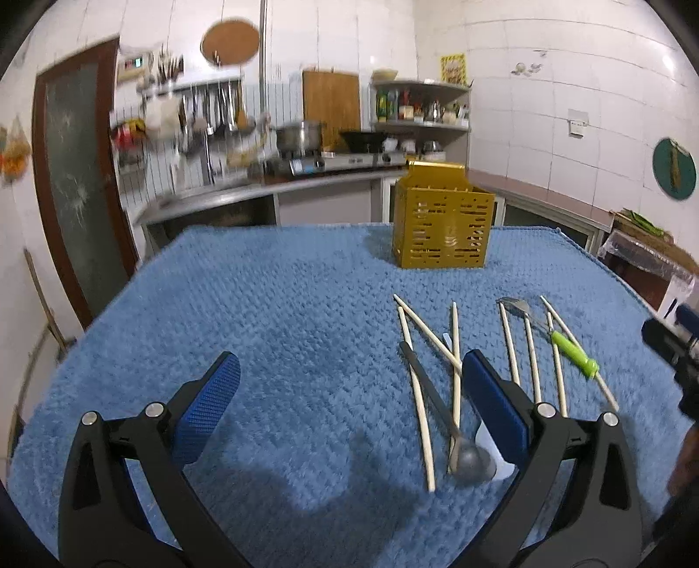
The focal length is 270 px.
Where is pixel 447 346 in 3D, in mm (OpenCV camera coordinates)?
(105, 72, 270)

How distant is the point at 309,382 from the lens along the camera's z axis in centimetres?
23.6

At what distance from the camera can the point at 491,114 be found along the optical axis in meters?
1.431

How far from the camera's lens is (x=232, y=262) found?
44.7 centimetres

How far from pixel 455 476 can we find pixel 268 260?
413mm

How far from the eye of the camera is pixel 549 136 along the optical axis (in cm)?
115.4

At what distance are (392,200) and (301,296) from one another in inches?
48.66

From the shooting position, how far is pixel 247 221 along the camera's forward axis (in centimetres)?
114.8

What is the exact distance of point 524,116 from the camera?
1.232 meters

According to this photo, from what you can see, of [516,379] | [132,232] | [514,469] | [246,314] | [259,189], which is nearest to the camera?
[514,469]

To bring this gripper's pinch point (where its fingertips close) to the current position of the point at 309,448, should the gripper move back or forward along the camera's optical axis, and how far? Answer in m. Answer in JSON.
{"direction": "forward", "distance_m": 0.046}

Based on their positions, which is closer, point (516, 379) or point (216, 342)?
point (516, 379)

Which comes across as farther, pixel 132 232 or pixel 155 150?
pixel 132 232

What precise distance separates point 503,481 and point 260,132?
5.781 ft

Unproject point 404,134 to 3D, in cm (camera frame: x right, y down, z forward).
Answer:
(43.5, -113.8, 188.2)

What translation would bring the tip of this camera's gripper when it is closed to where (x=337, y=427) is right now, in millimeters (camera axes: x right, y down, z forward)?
(-9, 86, 64)

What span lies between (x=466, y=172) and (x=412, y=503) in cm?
182.1

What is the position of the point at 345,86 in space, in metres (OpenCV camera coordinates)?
(-0.023, -1.330, 1.528)

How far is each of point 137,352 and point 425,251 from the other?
1.419 feet

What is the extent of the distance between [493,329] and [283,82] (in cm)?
174.8

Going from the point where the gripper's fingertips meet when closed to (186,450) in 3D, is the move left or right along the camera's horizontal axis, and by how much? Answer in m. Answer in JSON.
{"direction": "left", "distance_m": 0.050}

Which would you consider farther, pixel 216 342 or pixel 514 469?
pixel 216 342

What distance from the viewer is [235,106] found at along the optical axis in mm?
1210

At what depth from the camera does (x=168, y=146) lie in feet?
3.725

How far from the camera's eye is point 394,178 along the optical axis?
139.8 centimetres

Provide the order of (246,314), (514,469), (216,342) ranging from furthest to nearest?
1. (246,314)
2. (216,342)
3. (514,469)

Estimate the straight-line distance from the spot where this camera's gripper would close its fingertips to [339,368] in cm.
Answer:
13.2
